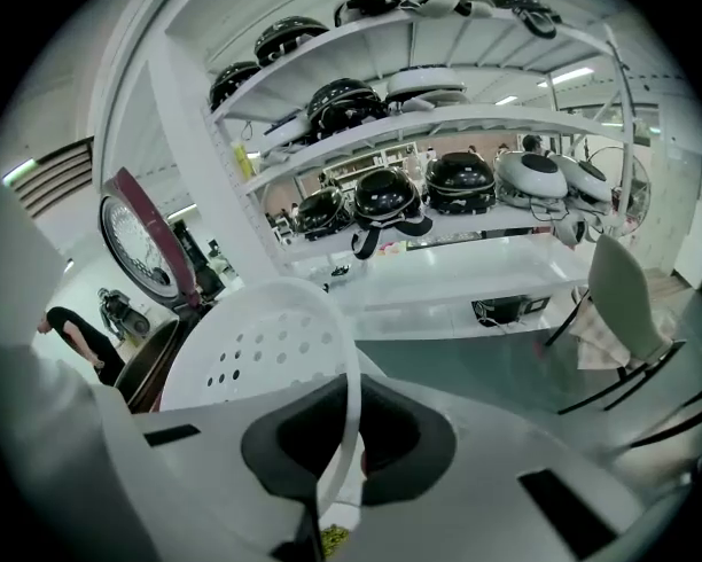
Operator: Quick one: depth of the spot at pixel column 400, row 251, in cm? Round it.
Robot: 141
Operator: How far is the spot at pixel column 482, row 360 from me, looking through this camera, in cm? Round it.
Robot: 81
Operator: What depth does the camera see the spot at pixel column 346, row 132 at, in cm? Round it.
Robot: 53
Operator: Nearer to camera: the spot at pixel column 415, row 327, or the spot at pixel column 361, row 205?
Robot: spot at pixel column 361, row 205
